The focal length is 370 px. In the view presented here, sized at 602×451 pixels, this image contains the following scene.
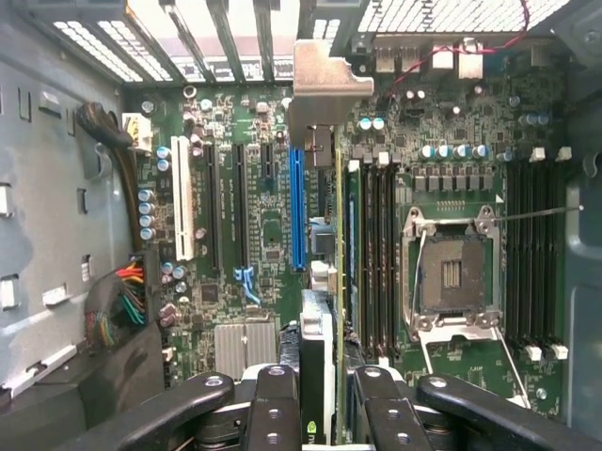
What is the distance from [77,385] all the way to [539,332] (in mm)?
309

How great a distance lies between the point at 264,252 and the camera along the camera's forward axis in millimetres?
275

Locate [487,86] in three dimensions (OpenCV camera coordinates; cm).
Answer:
(14.0, -10.7, 27.4)

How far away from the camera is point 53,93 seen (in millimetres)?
185

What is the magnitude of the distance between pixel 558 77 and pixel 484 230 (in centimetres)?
12.8

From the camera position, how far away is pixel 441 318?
28.1cm

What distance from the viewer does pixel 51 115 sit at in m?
0.18

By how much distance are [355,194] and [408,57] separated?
0.337 feet

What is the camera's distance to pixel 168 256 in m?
0.27

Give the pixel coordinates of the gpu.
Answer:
(320, 337)

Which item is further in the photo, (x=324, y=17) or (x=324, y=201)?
(x=324, y=201)

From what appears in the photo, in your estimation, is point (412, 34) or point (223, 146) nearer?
point (412, 34)

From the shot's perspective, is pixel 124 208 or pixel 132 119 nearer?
pixel 132 119

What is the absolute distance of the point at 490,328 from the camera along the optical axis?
0.28m

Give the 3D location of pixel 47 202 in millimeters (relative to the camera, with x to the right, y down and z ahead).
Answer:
(-123, -13, 179)

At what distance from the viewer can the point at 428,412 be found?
96mm

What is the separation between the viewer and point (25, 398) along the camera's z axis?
0.481 ft

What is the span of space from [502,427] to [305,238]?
0.652 feet

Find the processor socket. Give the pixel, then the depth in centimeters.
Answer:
(451,273), 28.1 centimeters
